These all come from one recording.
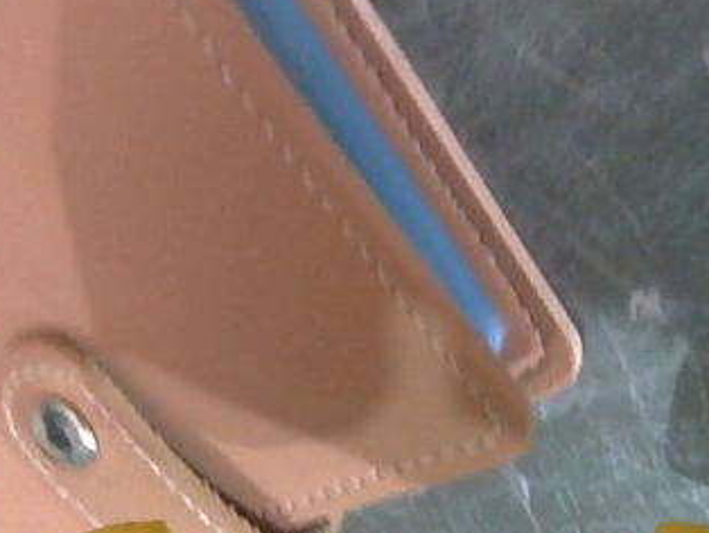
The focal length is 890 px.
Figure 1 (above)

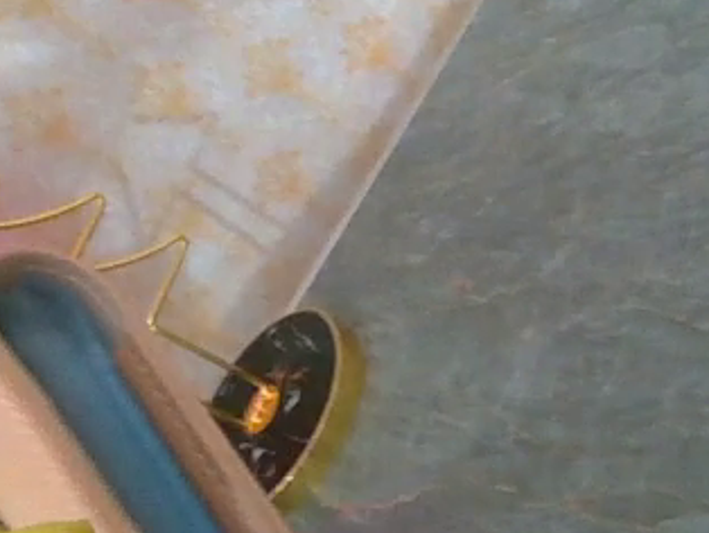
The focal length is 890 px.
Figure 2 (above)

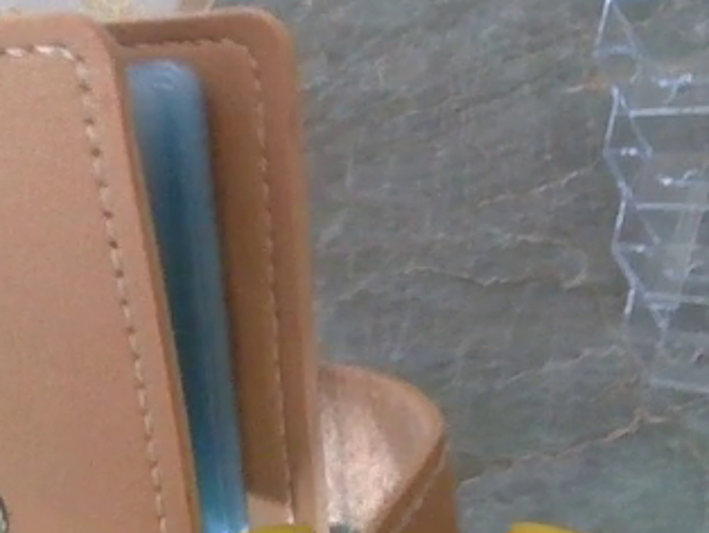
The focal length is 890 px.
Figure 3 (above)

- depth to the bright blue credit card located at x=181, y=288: 9.5 centimetres.
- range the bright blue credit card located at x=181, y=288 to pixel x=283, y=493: 3.0 centimetres.
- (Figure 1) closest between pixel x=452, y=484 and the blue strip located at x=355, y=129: The blue strip located at x=355, y=129.
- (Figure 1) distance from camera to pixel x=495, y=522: 11.6 centimetres.
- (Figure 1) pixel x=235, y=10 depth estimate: 8.4 centimetres.
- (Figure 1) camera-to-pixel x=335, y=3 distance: 9.6 centimetres.
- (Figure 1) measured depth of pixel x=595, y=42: 8.7 centimetres.
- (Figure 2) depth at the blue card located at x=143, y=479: 11.7 centimetres.
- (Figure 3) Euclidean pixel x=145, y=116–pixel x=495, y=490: 28.7 centimetres.
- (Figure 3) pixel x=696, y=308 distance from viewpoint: 32.2 centimetres.
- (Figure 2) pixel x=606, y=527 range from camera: 37.5 centimetres.
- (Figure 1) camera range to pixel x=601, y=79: 8.8 centimetres.
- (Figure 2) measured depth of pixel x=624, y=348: 41.8 centimetres.
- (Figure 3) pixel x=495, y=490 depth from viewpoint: 34.6 centimetres.
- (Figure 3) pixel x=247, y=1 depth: 65.7 centimetres.
